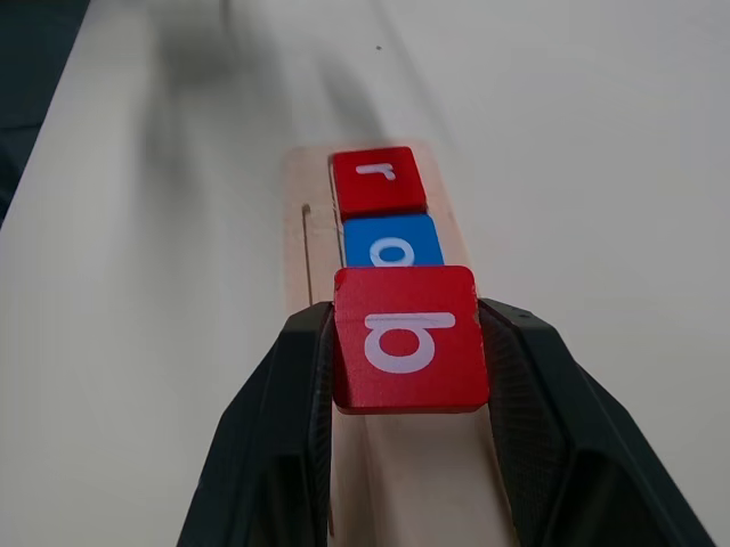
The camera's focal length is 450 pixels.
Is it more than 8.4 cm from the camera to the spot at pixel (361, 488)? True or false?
true

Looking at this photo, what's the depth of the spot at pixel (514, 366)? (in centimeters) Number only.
7.7

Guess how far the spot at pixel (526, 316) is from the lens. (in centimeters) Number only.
8.7

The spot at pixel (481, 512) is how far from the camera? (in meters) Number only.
0.101

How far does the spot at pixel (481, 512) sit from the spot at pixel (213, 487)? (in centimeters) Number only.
7.0

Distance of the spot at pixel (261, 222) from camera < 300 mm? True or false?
true

